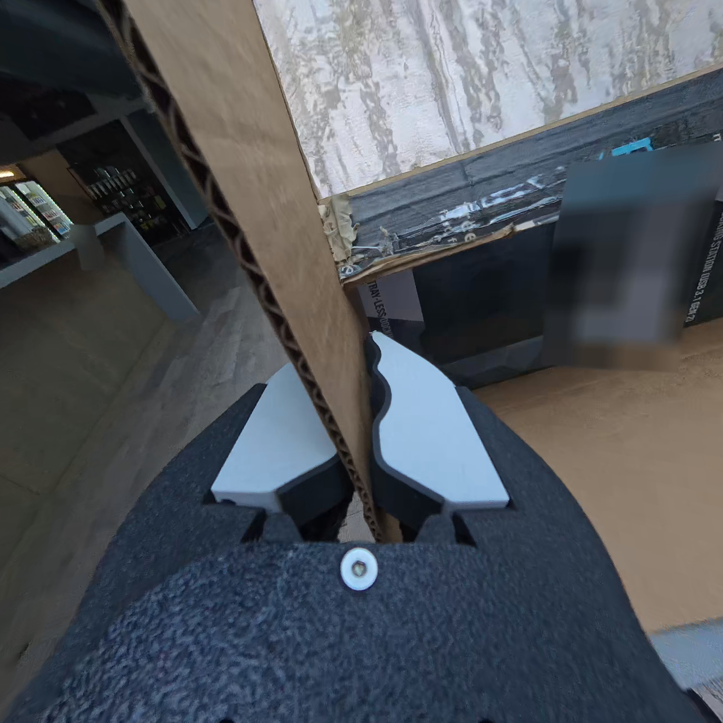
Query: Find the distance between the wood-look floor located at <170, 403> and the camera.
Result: 2.13 m
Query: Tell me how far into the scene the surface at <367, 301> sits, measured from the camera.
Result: 0.20 m
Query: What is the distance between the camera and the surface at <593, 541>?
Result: 0.06 m
